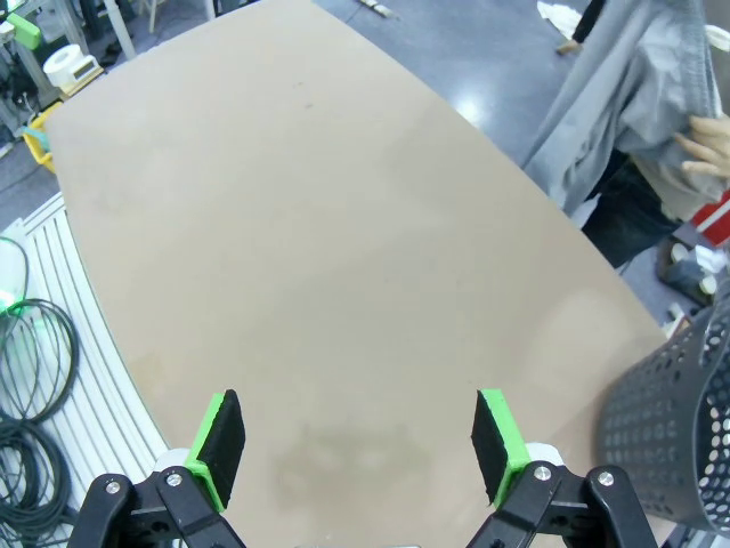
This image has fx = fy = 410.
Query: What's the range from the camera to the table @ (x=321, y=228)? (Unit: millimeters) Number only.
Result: 516
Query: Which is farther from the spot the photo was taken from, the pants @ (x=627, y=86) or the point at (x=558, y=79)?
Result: point at (x=558, y=79)
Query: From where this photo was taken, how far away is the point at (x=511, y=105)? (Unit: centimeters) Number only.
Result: 182.2
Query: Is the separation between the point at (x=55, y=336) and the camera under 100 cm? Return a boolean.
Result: true
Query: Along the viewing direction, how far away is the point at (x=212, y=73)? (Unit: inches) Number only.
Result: 24.5
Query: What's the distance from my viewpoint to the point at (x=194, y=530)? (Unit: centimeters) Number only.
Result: 7.3
